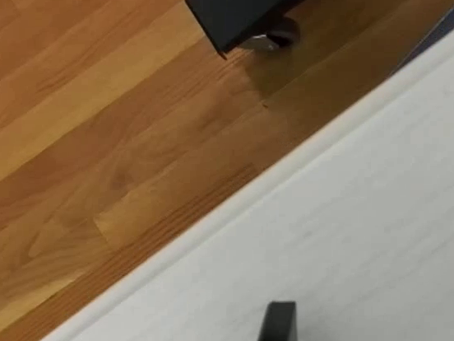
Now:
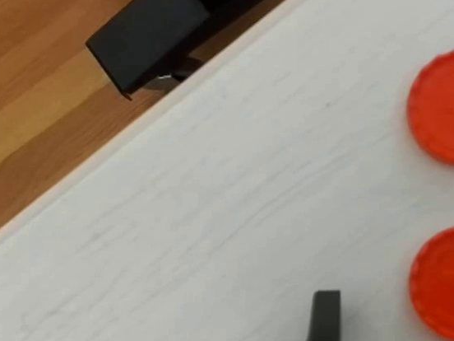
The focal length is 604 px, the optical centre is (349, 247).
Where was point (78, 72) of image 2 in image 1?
[172, 26]
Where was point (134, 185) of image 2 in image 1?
[346, 184]
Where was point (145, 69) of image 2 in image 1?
[244, 28]
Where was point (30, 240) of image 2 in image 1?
[238, 235]
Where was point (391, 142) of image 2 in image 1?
out of view
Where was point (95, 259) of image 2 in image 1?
[303, 257]
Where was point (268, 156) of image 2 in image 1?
out of view
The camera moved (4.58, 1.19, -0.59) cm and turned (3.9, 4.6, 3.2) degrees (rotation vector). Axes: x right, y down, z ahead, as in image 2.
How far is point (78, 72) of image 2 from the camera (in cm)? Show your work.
Match in image 1: (172, 26)
Lens distortion: small
With the camera's turn undone = (172, 26) rotated by (-3.9, -4.6, -3.2) degrees = (111, 78)
Parallax in x = 111 - 78 = 33 px
Pixels from centre = 111 - 349 = -238 px
Depth = (focal length * move right - pixels from centre * move ahead) / parallax = (604 * 4.58 - (-238) * (-0.59)) / 33 = (2766.32 - 140.42) / 33 = 2625.9 / 33 = 79.6 cm
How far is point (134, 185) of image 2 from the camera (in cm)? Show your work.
Match in image 1: (346, 184)
Lens distortion: small
With the camera's turn undone = (346, 184) rotated by (-3.9, -4.6, -3.2) degrees = (295, 227)
Parallax in x = 295 - 134 = 161 px
Pixels from centre = 295 - 349 = -54 px
Depth = (focal length * move right - pixels from centre * move ahead) / parallax = (604 * 4.58 - (-54) * (-0.59)) / 161 = (2766.32 - 31.86) / 161 = 2734.46 / 161 = 17.0 cm
